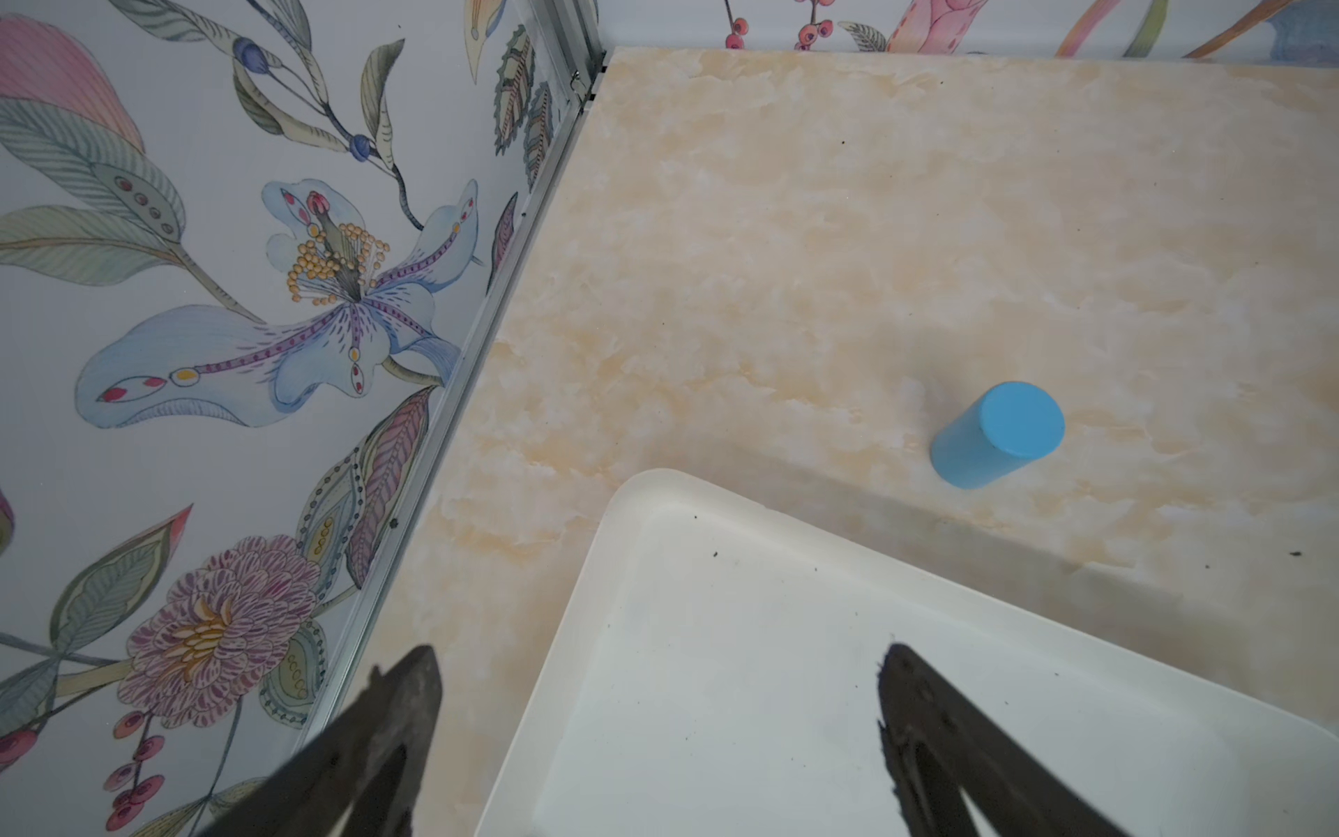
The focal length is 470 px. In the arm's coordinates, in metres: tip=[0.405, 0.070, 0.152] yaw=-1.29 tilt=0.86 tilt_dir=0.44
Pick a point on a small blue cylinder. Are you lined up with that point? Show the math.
Small blue cylinder: pixel (1006, 431)
Going straight down, the gripper lands at: (716, 635)
Error right in the picture ≈ 0.118 m
Error up in the picture ≈ 0.070 m
Picture right, in the arm's axes = (cos(yaw), sin(yaw)) = (cos(-1.29), sin(-1.29)) = (0.277, -0.961)
Picture up, in the arm's axes = (-sin(yaw), cos(yaw)) = (0.961, 0.277)
Move = error right × picture right + error up × picture up = 0.118 × (0.277, -0.961) + 0.070 × (0.961, 0.277) = (0.100, -0.094) m
Target = tip + move = (0.405, 0.070) + (0.100, -0.094) = (0.505, -0.024) m
Length of the move = √(0.100² + (-0.094)²) = 0.137 m
Lined up (within 0.02 m)? 0.137 ≥ 0.02, so no
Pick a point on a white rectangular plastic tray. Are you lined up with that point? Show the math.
White rectangular plastic tray: pixel (699, 722)
Going straight down, the gripper lands at: (716, 635)
Error right in the picture ≈ -0.009 m
Error up in the picture ≈ -0.034 m
Picture right, in the arm's axes = (cos(yaw), sin(yaw)) = (cos(-1.29), sin(-1.29)) = (0.277, -0.961)
Picture up, in the arm's axes = (-sin(yaw), cos(yaw)) = (0.961, 0.277)
Move = error right × picture right + error up × picture up = -0.009 × (0.277, -0.961) + (-0.034) × (0.961, 0.277) = (-0.035, -0.001) m
Target = tip + move = (0.405, 0.070) + (-0.035, -0.001) = (0.370, 0.069) m
Length of the move = √((-0.035)² + (-0.001)²) = 0.035 m
Lined up (within 0.02 m)? 0.035 ≥ 0.02, so no
